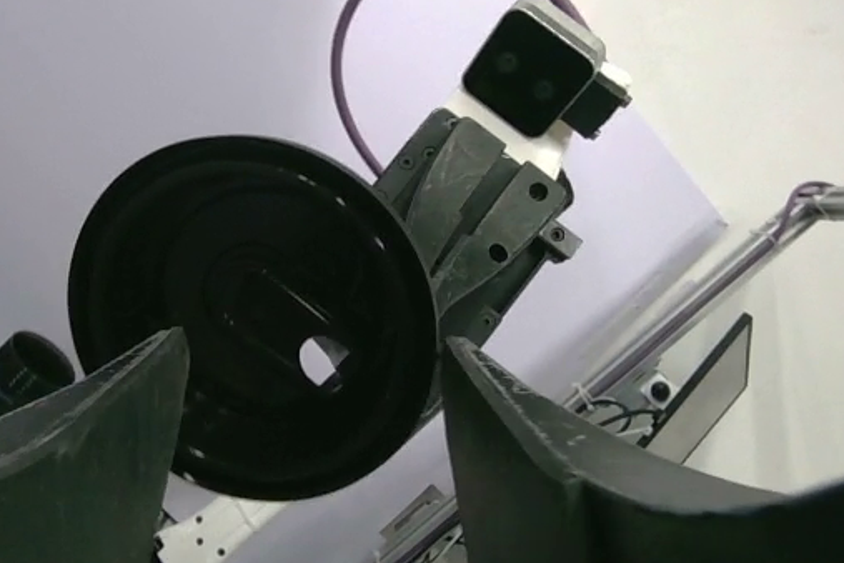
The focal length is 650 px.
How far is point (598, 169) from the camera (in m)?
0.854
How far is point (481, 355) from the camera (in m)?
0.128
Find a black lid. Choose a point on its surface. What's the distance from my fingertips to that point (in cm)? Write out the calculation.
Where the fingertips would meet: at (311, 346), depth ≈ 14.9 cm
Black lid: at (252, 244), depth ≈ 15.2 cm
Forward = object depth - fingertip depth = 15.2 - 14.9 = 0.3 cm
Right of the fingertips ≈ -1.4 cm
Down from the fingertips ≈ -2.3 cm
Straight-line distance = √(forward² + right² + down²) = √(0.3² + (-1.4)² + (-2.3)²) = 2.7 cm
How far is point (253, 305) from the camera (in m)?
0.157
